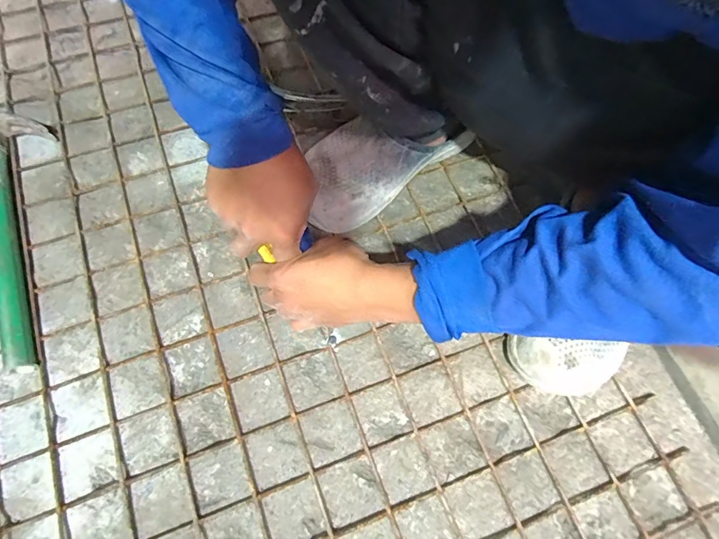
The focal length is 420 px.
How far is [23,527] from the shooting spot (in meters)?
0.372

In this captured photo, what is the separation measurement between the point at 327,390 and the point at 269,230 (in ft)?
0.634

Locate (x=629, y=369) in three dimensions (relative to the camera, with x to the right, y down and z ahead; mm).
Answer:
(294, 109, 477)

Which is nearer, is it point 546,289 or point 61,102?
point 546,289

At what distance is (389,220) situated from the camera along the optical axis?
20.31 inches

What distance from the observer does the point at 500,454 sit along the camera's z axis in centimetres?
43.2

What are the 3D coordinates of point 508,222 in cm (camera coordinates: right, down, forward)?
(18.1, -5.8, 52.6)

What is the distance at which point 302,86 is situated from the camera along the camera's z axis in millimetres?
594

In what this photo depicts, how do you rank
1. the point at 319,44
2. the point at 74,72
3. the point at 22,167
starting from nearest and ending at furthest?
the point at 319,44 → the point at 22,167 → the point at 74,72

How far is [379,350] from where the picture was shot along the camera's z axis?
1.489 ft

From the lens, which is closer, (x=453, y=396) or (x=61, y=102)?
(x=453, y=396)

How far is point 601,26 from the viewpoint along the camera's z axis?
0.780 feet

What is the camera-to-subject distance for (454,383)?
1.476 ft

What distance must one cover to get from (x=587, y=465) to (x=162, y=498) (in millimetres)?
414

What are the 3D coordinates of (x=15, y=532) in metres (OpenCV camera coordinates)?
(-0.311, 0.237, 0.371)

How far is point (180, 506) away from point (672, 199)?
44.9 cm

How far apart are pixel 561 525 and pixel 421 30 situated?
454 millimetres

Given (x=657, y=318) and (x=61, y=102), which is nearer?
(x=657, y=318)

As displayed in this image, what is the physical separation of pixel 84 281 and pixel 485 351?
1.443 feet

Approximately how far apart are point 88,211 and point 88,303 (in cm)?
11.7

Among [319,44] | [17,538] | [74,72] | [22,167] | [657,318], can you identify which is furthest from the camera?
[74,72]

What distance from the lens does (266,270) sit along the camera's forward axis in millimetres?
375

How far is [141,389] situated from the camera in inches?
16.61
